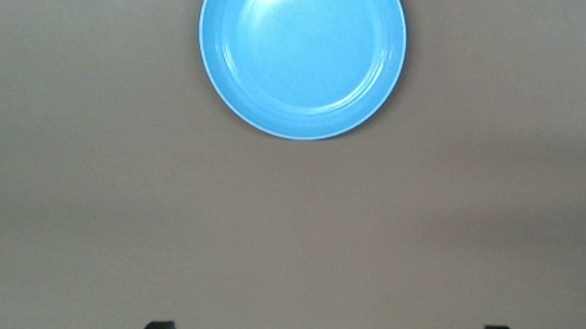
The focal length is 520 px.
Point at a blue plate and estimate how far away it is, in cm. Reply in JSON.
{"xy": [304, 38], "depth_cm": 51.9}
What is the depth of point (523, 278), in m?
0.585
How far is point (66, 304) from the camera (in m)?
0.588
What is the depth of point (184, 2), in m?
0.516
